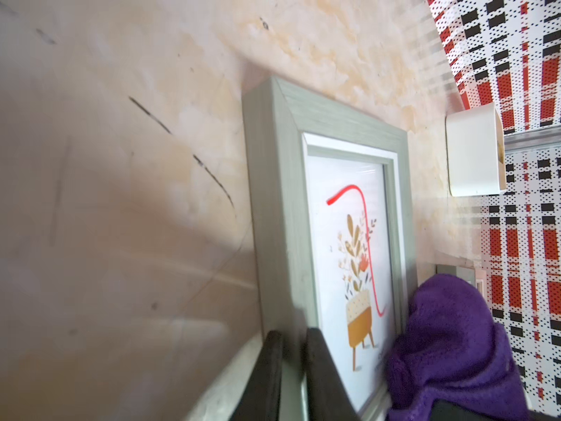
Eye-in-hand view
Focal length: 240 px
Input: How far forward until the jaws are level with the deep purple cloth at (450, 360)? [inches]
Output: 1.0 in
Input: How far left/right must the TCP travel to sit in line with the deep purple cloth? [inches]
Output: Right: 3.9 in
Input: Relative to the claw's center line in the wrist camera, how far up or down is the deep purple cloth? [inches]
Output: Down: 2.2 in
